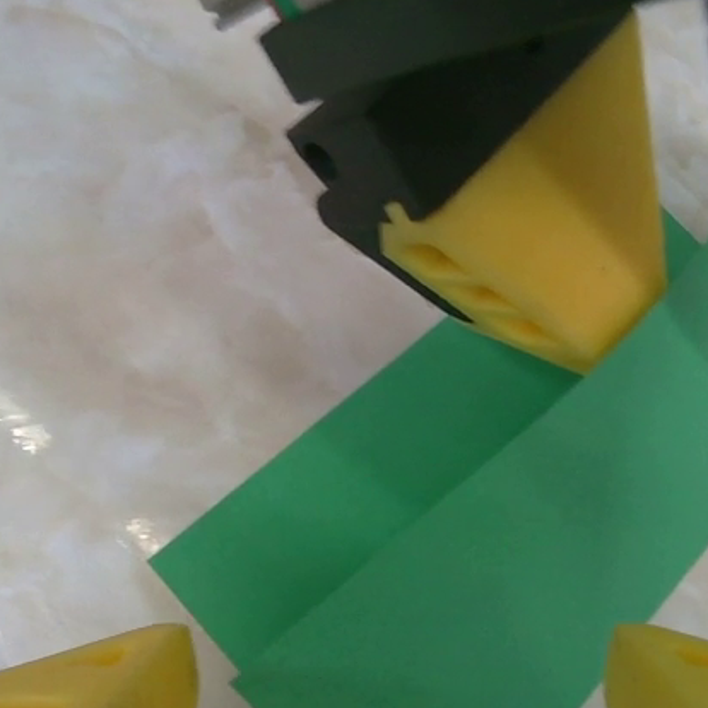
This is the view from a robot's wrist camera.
### Is the green paper located at (289, 536) right of the gripper or left of it? Tell me briefly.
Confirmed: left.

### How far in front of the tool tip does the green paper located at (289, 536) sit along the gripper's axis, ignoring sideways offset (centimeters)? Tell me briefly.
6.3 cm in the pointing direction.

